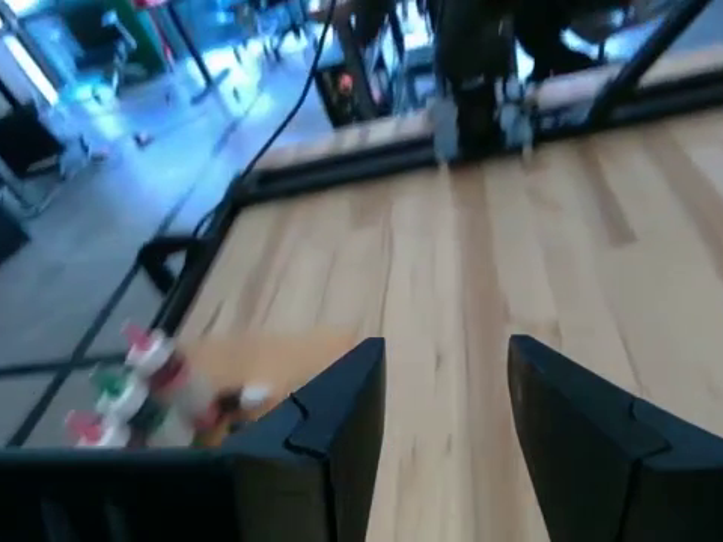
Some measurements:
> Depth reading at the spot at pixel <422, 175>? A rough figure will do. Don't use digits.
Two feet.
> How far does the camera sit from the spot at pixel <14, 350>? A rough figure will do. Don't use digits.
Seven feet.
> If I'm looking through this camera, how far away is the spot at pixel <192, 119>? A rough figure will do. Don't use digits.
Thirteen feet.
> Between the spot at pixel <285, 98> and the spot at pixel <508, 176>, which is at greater depth?
The spot at pixel <285, 98>.
> Quick one: depth of the spot at pixel <196, 39>? A rough figure will do. Don't use digits.
Fourteen feet.
> Judge whether the spot at pixel <645, 337> lies more than 0.8 feet away from the camera. Reply YES or NO.
YES.
